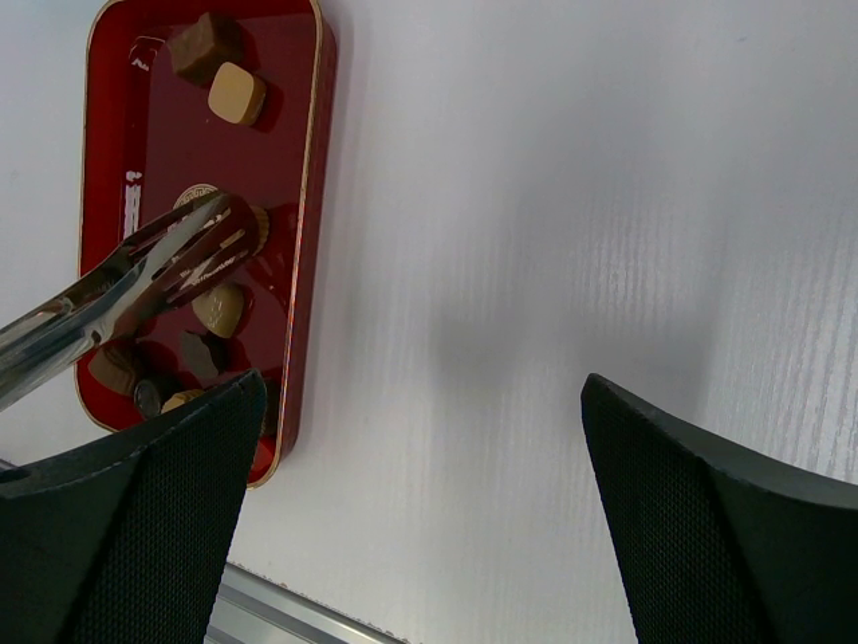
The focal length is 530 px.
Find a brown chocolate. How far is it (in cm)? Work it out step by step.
Location: (209, 43)
Edge pixels: (175, 70), (238, 26)
Size in pixels = sqrt((238 - 175)**2 + (70 - 26)**2) = 77 px
True size ~ 3.9 cm
Distance from the camera = focal length * true size / size in pixels = 530 * 3.9 / 77 = 26.8 cm
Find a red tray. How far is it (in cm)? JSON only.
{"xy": [156, 146], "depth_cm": 29.6}
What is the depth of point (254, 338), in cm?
27.0
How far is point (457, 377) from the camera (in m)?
0.22
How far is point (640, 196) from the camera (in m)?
0.18
